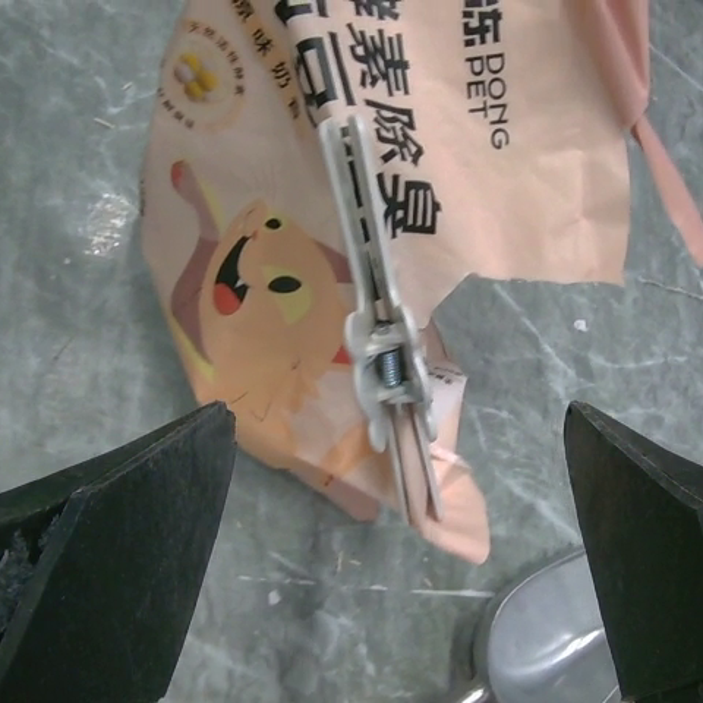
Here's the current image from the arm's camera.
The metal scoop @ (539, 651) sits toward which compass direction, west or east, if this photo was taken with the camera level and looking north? East.
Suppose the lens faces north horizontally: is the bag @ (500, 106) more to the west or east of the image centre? East.
